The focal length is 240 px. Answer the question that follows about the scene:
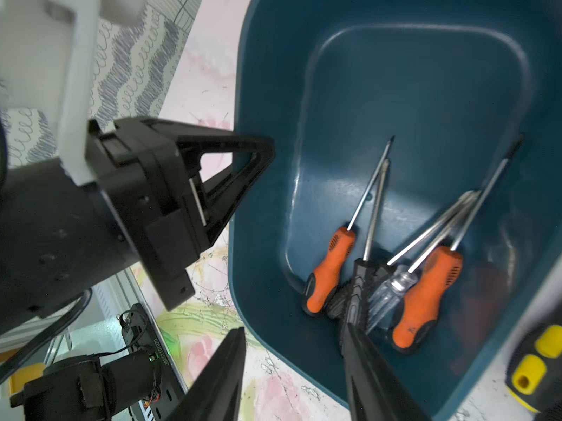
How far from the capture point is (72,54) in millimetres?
81

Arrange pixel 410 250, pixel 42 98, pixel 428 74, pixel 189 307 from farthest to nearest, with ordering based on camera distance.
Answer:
1. pixel 189 307
2. pixel 410 250
3. pixel 428 74
4. pixel 42 98

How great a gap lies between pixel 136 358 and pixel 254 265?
0.295 m

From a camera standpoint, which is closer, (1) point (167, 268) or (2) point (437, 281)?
(1) point (167, 268)

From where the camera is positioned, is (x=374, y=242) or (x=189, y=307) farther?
(x=189, y=307)

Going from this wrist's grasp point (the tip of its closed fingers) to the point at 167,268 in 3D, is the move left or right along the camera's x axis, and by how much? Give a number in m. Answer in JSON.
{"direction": "left", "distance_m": 0.051}

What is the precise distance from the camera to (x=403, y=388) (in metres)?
0.063

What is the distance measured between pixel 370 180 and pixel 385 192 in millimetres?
14

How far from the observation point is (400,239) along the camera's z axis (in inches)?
6.97

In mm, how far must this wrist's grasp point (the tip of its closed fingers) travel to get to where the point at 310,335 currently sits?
120

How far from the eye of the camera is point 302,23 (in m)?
0.159

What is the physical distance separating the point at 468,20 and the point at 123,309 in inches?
23.54

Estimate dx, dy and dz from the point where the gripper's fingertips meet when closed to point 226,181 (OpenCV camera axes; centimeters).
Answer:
(-4.0, -6.7, 5.9)

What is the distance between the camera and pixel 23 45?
0.260ft

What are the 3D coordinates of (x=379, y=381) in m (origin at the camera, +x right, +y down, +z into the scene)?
(0.027, 0.044, 0.065)

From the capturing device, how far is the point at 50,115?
0.089 metres

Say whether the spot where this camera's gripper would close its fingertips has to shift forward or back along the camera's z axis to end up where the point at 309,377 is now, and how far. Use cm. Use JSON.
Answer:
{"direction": "forward", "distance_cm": 8.0}

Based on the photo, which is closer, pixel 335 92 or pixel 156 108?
pixel 335 92

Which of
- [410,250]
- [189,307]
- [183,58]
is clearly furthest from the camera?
[183,58]

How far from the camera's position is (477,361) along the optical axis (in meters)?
0.107

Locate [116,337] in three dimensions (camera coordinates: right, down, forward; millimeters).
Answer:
(-311, 226, 466)

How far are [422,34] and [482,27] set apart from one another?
32 mm

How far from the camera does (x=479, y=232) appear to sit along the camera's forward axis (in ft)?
0.472

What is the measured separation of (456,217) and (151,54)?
51.3cm

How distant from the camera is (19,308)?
9.2cm

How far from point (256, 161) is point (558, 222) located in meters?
0.147

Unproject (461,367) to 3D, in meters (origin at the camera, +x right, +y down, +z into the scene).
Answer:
(0.094, 0.076, 0.119)
